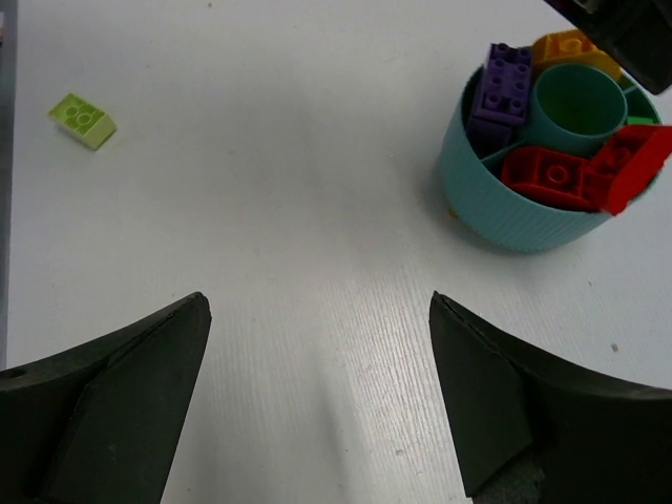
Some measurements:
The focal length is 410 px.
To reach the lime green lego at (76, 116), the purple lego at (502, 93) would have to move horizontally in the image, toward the left.
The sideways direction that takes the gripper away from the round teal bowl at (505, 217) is left.
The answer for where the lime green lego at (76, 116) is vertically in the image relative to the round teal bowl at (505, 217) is up.
